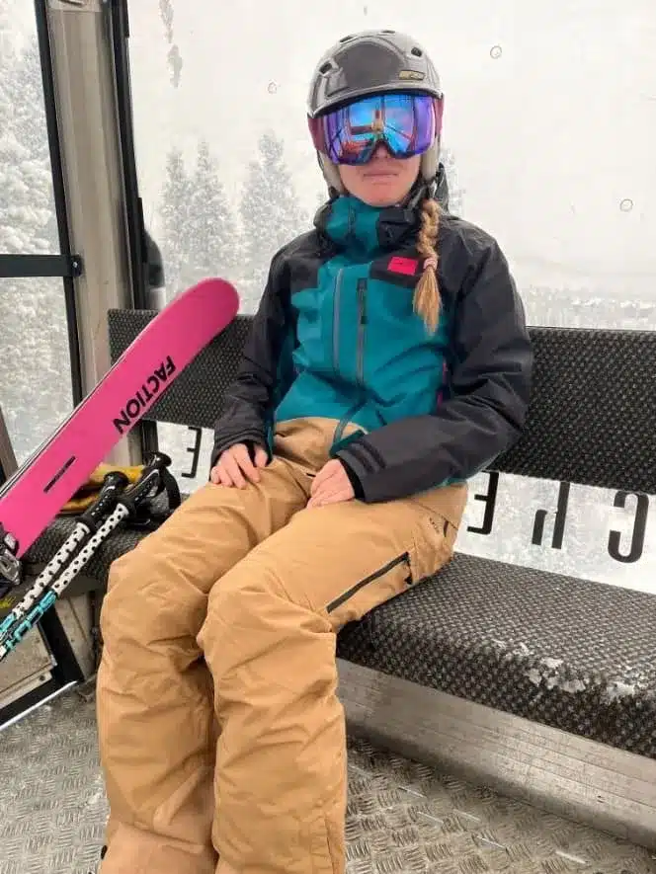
Prompt: Find the depth of the gray ski helmet. Use metres.
Response: 1.65

Prompt: In the real world, how wide is the ski pole grip at (146,482), in metres?
Response: 0.05

Prompt: Depth reading at the mirrored ski goggles, in metres?
Response: 1.66

Prompt: Could you tell me the width of the gray ski helmet, in metres?
Response: 0.22

